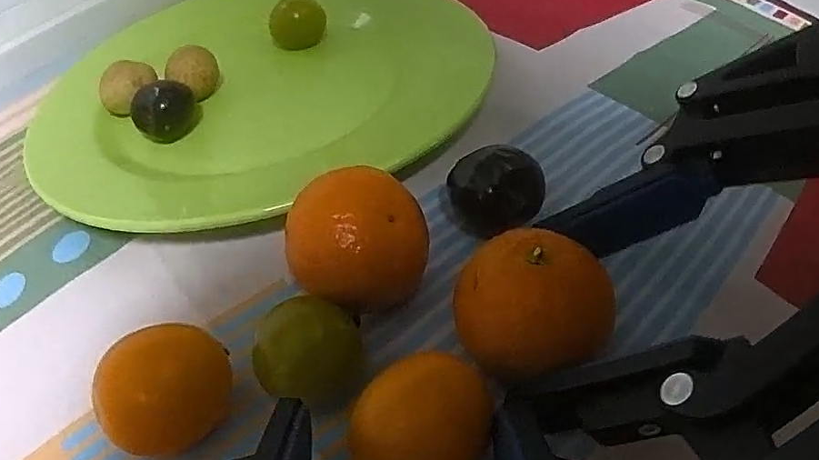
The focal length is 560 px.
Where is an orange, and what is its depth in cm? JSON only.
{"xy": [532, 296], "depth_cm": 12.5}
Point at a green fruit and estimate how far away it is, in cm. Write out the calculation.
Position in the image: (309, 342)
Opposite edges: (255, 337), (364, 363)
Apparent size = sqrt((364 - 255)**2 + (363 - 337)**2) = 112 px
Real size ~ 2.8 cm
Distance from the camera = focal length * real size / apparent size = 560 * 2.8 / 112 = 14.0 cm
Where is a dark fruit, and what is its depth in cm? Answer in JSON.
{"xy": [496, 185], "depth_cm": 16.6}
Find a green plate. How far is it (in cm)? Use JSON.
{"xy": [400, 71], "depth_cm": 24.3}
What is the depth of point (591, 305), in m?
0.127
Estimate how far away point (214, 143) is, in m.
0.218
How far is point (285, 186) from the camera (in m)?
0.177
